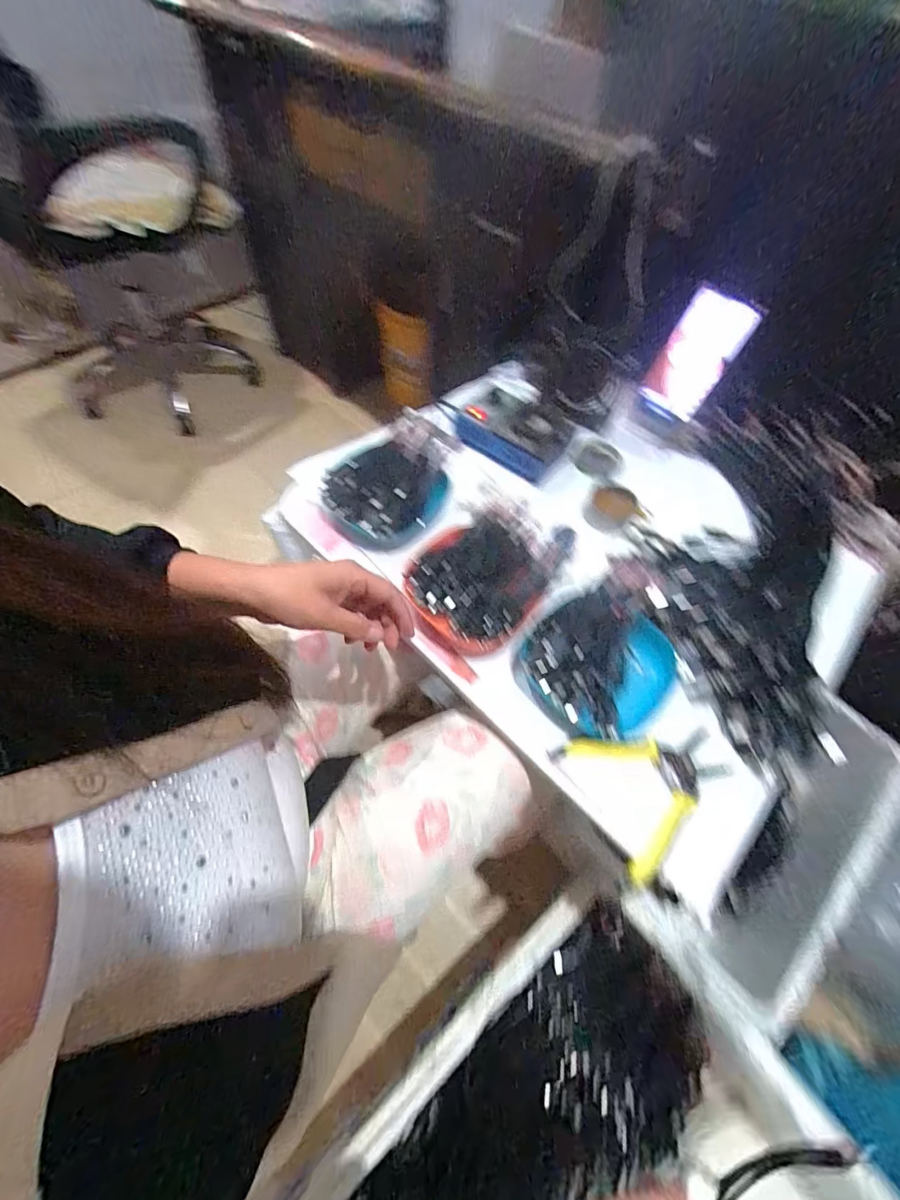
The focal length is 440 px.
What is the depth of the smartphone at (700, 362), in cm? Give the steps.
Edge pixels: (734, 299), (659, 416)
Real size across the view ~ 19.6 cm
Size in the image = sqrt((734 - 659)**2 + (416 - 299)**2) = 139 px
Depth = focal length * real size / size in the image = 440 * 19.6 / 139 = 62.0 cm
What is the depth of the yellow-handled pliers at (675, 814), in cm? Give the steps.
Edge pixels: (562, 744), (652, 886)
Real size across the view ~ 15.3 cm
Size in the image = sqrt((652 - 562)**2 + (886 - 744)**2) = 168 px
Depth = focal length * real size / size in the image = 440 * 15.3 / 168 = 40.1 cm
